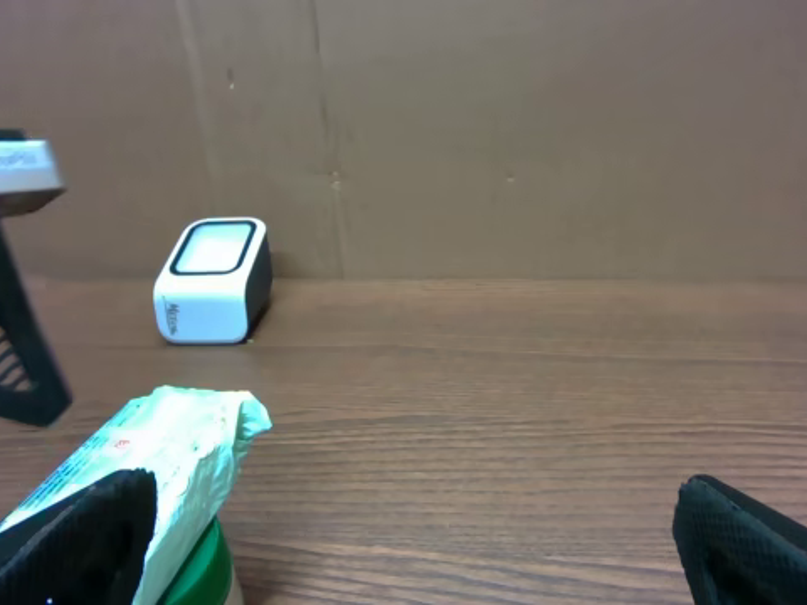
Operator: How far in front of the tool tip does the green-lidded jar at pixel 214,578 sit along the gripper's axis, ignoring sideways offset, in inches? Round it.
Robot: Still 3 in.
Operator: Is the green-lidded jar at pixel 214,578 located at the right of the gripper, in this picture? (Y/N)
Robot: N.
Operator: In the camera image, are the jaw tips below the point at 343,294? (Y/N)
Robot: Y.
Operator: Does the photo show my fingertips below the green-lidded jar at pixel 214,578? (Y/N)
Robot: N.
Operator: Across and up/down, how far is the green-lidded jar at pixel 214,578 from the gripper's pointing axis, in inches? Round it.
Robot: It's 3 in left and 4 in down.
